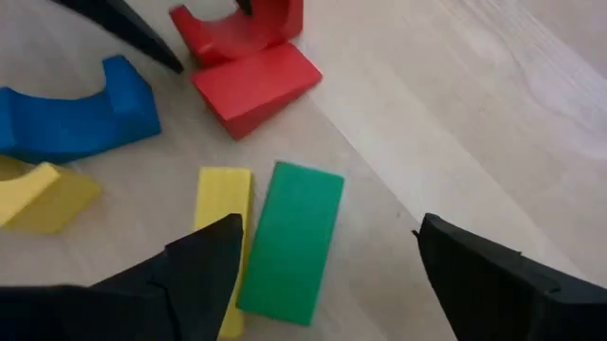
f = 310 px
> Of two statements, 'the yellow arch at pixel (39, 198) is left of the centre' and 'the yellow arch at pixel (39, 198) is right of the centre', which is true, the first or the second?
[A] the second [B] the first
B
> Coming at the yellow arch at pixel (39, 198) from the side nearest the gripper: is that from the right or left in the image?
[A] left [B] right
B
